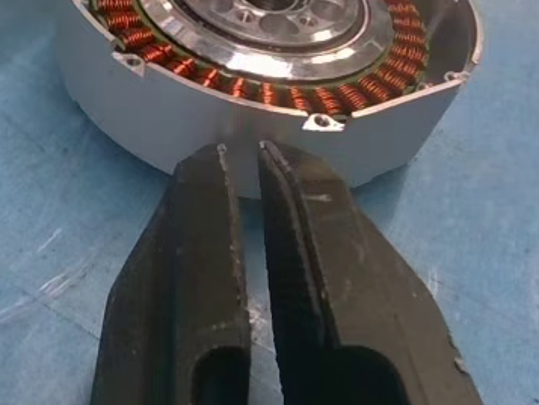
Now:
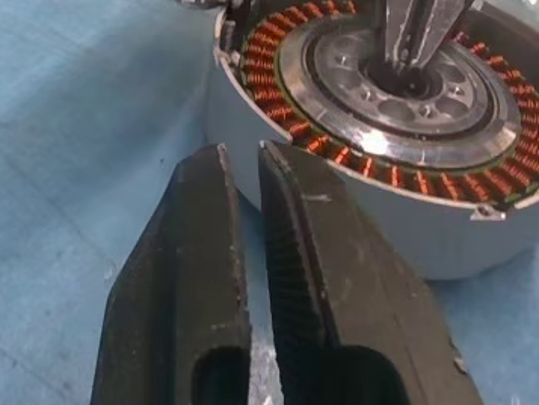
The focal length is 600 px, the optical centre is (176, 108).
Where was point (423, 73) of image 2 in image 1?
out of view
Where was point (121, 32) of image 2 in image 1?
out of view
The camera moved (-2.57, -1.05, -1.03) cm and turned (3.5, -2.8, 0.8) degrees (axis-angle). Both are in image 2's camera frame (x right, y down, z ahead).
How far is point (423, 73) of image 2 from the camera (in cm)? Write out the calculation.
In image 1: out of view, so can't triangulate
Depth: about 13.5 cm
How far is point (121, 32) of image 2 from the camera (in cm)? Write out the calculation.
In image 1: out of view, so can't triangulate
Depth: about 18.0 cm
